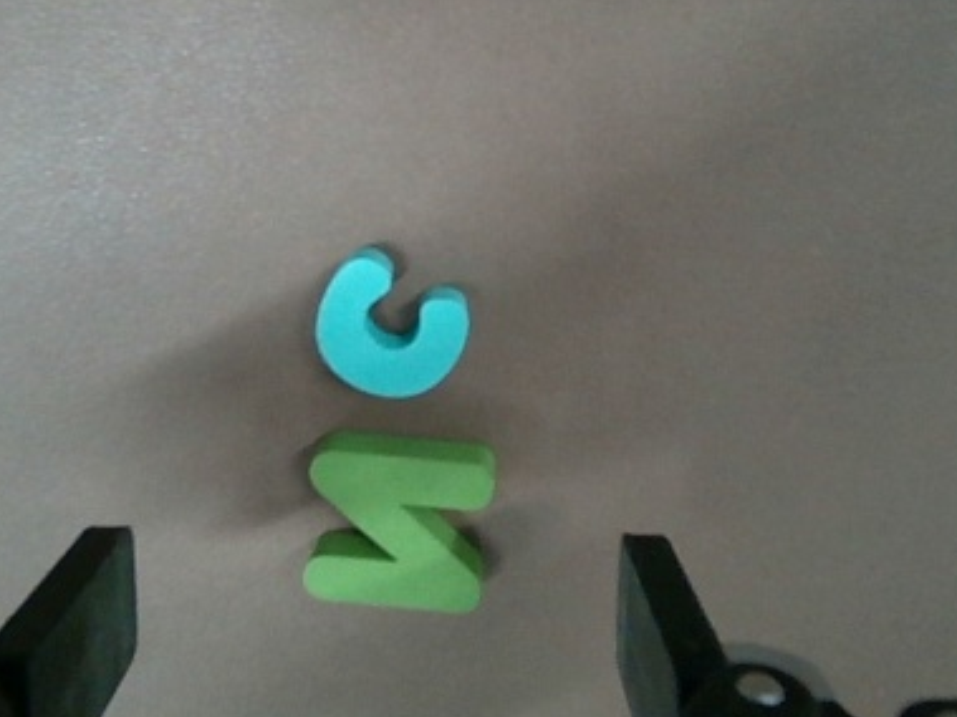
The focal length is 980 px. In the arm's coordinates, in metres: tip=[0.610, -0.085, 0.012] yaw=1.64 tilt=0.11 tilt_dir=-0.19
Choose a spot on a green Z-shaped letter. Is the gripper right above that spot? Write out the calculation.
Green Z-shaped letter: pixel (397, 521)
Going straight down, the gripper lands at: (381, 559)
Gap right in the picture ≈ 0.003 m
Gap up in the picture ≈ 0.008 m
Picture right, in the arm's axes = (cos(yaw), sin(yaw)) = (cos(1.64), sin(1.64)) = (-0.069, 0.998)
Picture up, in the arm's axes = (-sin(yaw), cos(yaw)) = (-0.998, -0.069)
Move = gap right × picture right + gap up × picture up = 0.003 × (-0.069, 0.998) + 0.008 × (-0.998, -0.069) = (-0.008, 0.002) m
Target = tip + move = (0.610, -0.085) + (-0.008, 0.002) = (0.602, -0.083) m
Length of the move = √((-0.008)² + 0.002²) = 0.008 m
Lined up (within 0.02 m)? 0.008 < 0.02, so yes
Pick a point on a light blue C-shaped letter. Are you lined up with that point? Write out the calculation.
Light blue C-shaped letter: pixel (390, 369)
Going straight down, the gripper lands at: (381, 559)
Gap right in the picture ≈ 0.003 m
Gap up in the picture ≈ 0.037 m
Picture right, in the arm's axes = (cos(yaw), sin(yaw)) = (cos(1.64), sin(1.64)) = (-0.069, 0.998)
Picture up, in the arm's axes = (-sin(yaw), cos(yaw)) = (-0.998, -0.069)
Move = gap right × picture right + gap up × picture up = 0.003 × (-0.069, 0.998) + 0.037 × (-0.998, -0.069) = (-0.037, 0.000) m
Target = tip + move = (0.610, -0.085) + (-0.037, 0.000) = (0.573, -0.085) m
Length of the move = √((-0.037)² + 0.000²) = 0.037 m
Lined up (within 0.02 m)? 0.037 ≥ 0.02, so no
